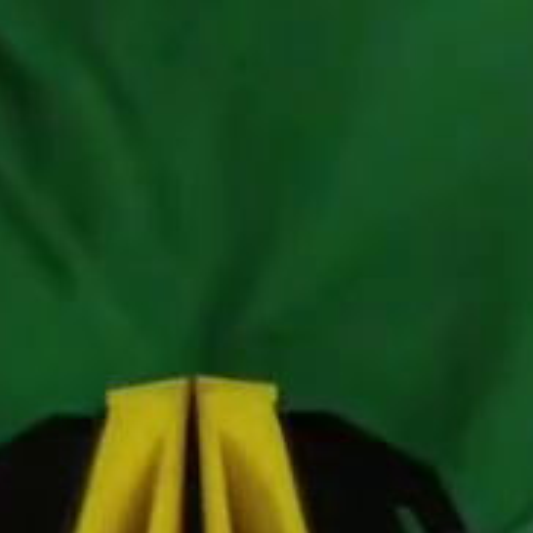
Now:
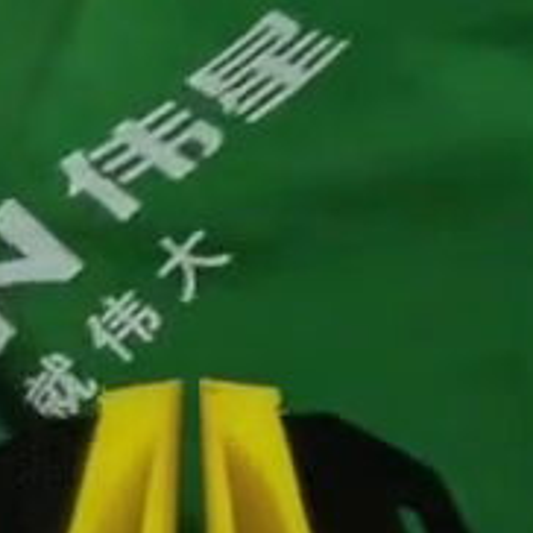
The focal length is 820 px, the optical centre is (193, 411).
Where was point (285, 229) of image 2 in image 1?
[437, 180]
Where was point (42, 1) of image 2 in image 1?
out of view
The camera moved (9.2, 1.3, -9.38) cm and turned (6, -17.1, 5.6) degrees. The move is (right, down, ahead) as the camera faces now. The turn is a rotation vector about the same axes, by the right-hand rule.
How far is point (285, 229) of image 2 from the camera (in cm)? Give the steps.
In image 1: (437, 180)
Lens distortion: too large to triangulate
Depth by eye ≈ 29.0 cm
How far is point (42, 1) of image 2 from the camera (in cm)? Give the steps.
In image 1: out of view, so can't triangulate
Depth by eye ≈ 37.4 cm
